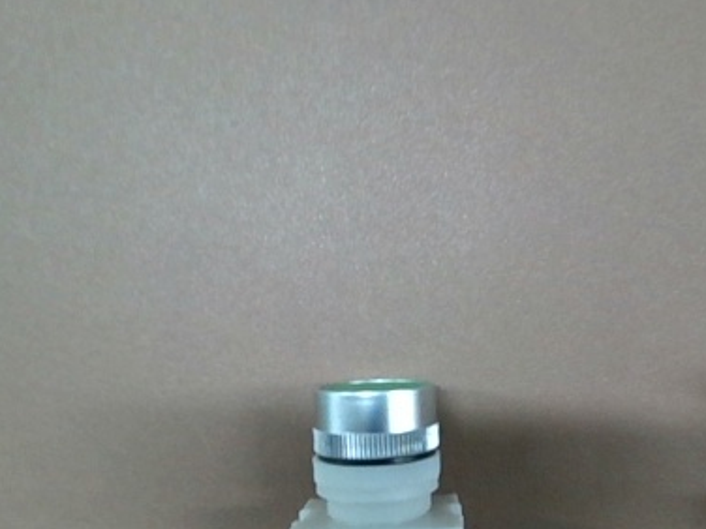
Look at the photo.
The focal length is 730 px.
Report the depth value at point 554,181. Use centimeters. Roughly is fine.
17 centimeters
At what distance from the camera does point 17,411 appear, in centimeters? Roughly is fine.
18 centimeters
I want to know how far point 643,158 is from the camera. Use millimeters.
172 millimeters
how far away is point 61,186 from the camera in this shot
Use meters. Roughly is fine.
0.18 meters
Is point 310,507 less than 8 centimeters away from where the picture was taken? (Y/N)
N
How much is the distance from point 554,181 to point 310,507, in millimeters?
96 millimeters
